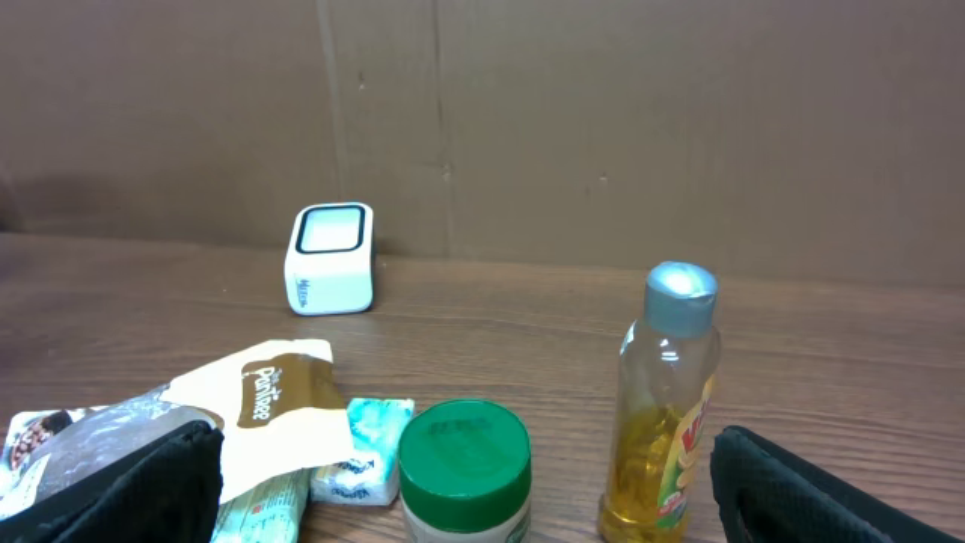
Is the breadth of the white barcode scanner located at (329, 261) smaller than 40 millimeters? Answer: no
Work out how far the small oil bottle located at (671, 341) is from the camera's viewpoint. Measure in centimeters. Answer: 22.1 centimeters
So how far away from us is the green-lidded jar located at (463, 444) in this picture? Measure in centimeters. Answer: 23.5 centimeters
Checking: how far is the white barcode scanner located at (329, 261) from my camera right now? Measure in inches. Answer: 20.0 inches
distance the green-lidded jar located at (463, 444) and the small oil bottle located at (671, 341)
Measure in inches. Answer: 4.3 inches
